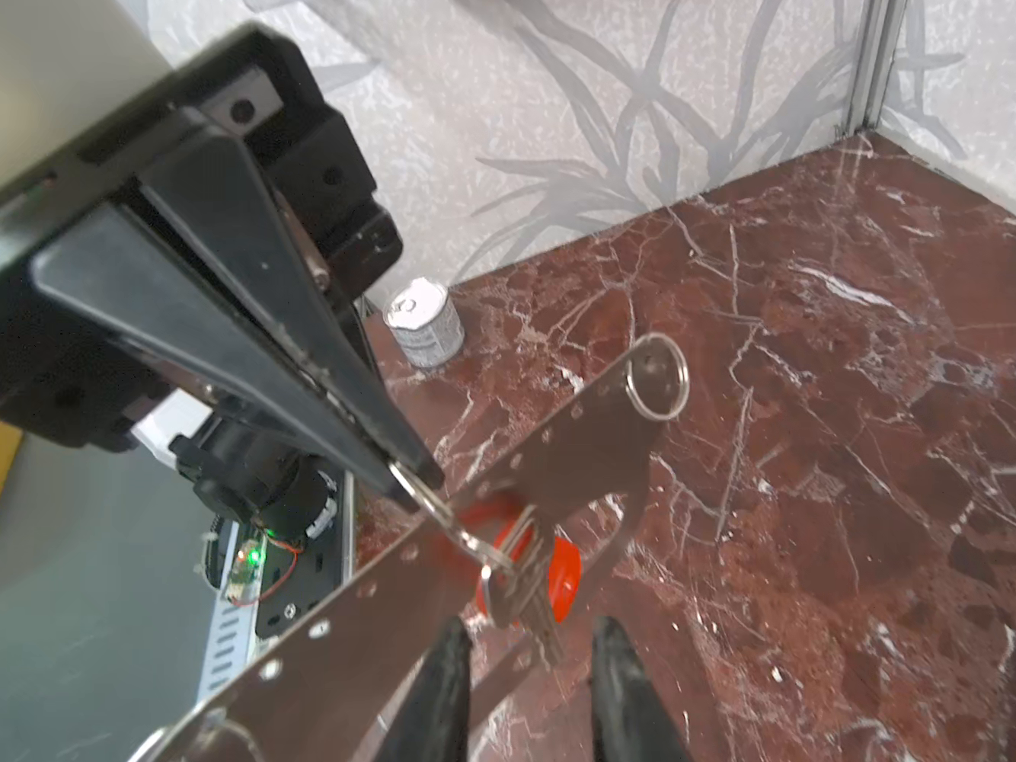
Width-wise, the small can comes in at 0.070 m.
